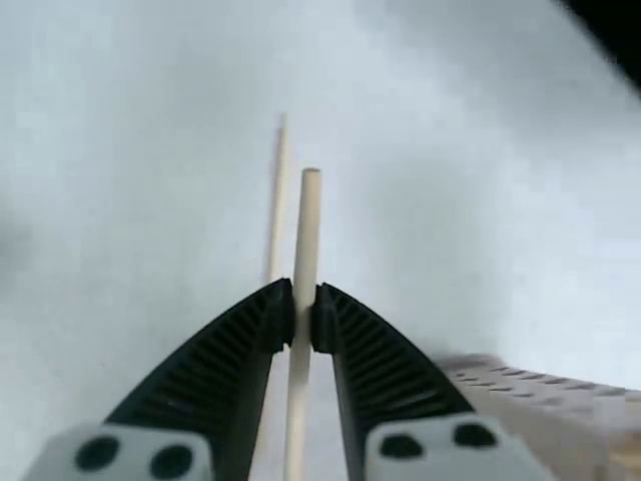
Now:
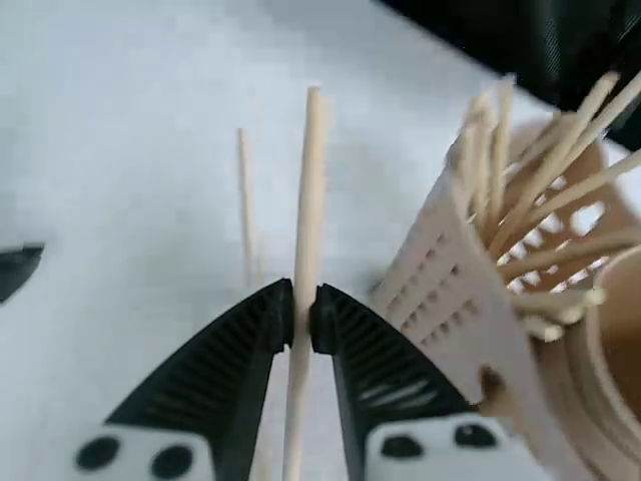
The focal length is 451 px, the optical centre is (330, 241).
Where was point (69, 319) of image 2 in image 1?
[34, 340]
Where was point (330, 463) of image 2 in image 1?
out of view
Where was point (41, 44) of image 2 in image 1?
out of view
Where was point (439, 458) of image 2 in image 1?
on the gripper
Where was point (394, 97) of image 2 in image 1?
[497, 85]
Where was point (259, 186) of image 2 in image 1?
[292, 194]
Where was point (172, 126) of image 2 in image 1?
[189, 79]
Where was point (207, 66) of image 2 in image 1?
out of view
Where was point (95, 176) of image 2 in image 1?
[79, 141]
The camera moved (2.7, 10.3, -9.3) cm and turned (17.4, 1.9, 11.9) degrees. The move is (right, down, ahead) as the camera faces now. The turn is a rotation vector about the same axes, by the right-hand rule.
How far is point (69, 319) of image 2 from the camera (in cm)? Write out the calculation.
In image 1: (34, 340)
Lens distortion: small
Without the rotation = (34, 340) rotated by (-17.4, -1.9, -11.9) degrees = (12, 579)
Shift in y = 579 - 319 = 260 px
Pixels from centre = 579 - 241 = 338 px
Depth = (focal length * move down - pixels from centre * move ahead) / shift = (451 * 10.3 - 338 * (-9.3)) / 260 = (4645.3 - (-3143.4)) / 260 = 7788.7 / 260 = 30.0 cm
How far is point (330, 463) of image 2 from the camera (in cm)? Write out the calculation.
In image 1: out of view, so can't triangulate
Estimated depth ~ 27.4 cm
